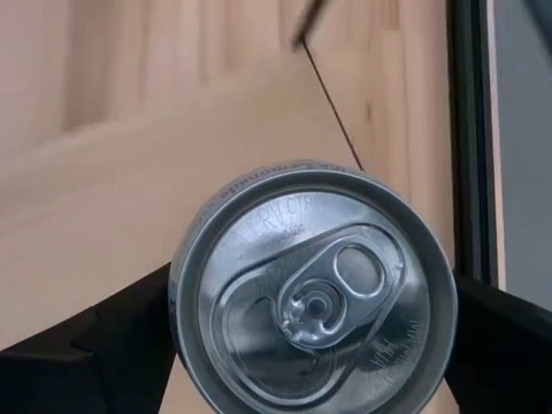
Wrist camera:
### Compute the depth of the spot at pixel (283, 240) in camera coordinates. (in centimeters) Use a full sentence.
Measured from the camera, the spot at pixel (283, 240) is 7 cm away.

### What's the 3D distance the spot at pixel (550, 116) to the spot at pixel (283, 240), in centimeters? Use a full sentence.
Measured in 3D, the distance from the spot at pixel (550, 116) to the spot at pixel (283, 240) is 154 cm.

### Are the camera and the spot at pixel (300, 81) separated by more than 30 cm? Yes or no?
no

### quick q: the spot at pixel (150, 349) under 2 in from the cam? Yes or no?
no

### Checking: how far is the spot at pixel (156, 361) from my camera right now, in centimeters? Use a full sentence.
The camera sees the spot at pixel (156, 361) at a depth of 8 cm.

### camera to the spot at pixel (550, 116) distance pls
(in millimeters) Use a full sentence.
Looking through the camera, the spot at pixel (550, 116) is about 1262 mm away.

